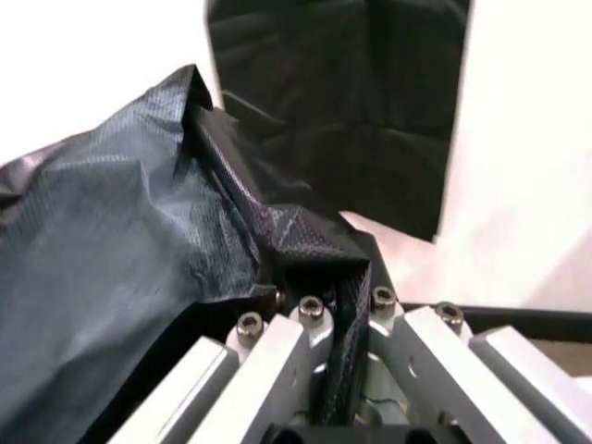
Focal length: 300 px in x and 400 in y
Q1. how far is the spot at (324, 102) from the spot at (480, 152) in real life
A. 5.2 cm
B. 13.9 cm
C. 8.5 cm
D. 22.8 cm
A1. D. 22.8 cm

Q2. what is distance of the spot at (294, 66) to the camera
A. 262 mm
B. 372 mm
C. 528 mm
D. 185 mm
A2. B. 372 mm

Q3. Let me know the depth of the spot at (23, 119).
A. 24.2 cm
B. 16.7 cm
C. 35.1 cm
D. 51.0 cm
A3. D. 51.0 cm

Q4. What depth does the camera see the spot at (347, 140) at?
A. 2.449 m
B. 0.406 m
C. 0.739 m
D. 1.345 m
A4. B. 0.406 m

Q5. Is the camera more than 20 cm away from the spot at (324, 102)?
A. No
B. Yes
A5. B. Yes

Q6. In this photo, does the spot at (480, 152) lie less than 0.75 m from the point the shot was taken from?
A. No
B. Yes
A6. B. Yes

